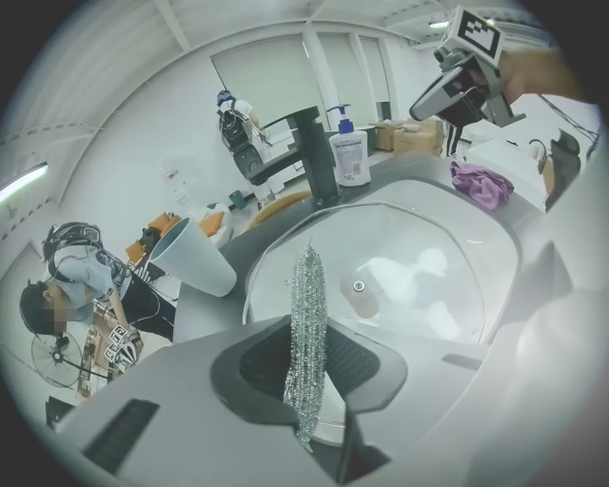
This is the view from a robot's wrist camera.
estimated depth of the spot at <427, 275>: 0.15 metres.
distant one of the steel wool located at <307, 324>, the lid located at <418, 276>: The lid.
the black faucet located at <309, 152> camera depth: 0.22 metres.
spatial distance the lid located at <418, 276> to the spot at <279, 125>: 2.87 metres.
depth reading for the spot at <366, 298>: 0.16 metres.
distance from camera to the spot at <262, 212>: 0.52 metres.
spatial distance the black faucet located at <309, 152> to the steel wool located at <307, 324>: 0.25 metres.
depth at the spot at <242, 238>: 0.32 metres.
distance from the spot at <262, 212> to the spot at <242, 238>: 0.23 metres.
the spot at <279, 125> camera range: 2.02 metres.
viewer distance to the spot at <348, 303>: 0.16 metres.
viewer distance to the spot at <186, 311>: 0.22 metres.
